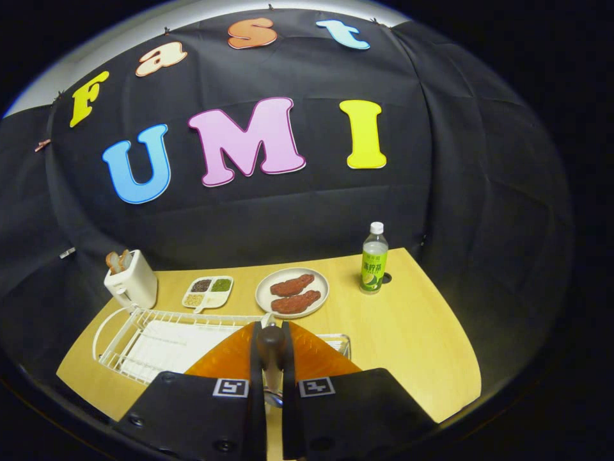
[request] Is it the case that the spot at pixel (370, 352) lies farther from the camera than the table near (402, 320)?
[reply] No.
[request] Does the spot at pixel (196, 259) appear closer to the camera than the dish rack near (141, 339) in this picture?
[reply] No.
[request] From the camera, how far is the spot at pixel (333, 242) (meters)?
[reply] 0.782 meters.
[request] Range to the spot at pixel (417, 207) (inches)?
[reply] 31.3 inches.
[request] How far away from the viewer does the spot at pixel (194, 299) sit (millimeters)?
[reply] 518 millimeters.
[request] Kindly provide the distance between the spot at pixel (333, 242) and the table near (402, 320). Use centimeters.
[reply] 43.6 centimeters.
